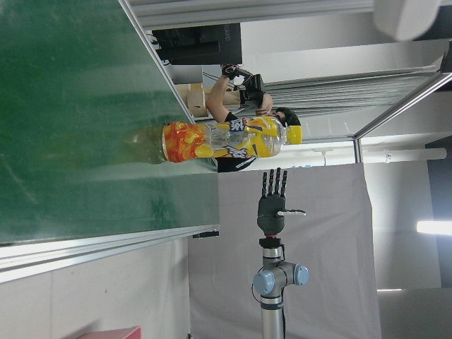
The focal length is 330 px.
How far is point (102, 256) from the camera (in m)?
0.284
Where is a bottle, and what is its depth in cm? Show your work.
Position in the image: (258, 137)
Opposite edges: (231, 121), (233, 157)
Size in the image = sqrt((233 - 231)**2 + (157 - 121)**2) = 36 px
True size ~ 6.3 cm
Depth = focal length * true size / size in the image = 330 * 6.3 / 36 = 57.8 cm
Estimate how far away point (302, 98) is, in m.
2.993
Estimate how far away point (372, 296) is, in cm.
157.8
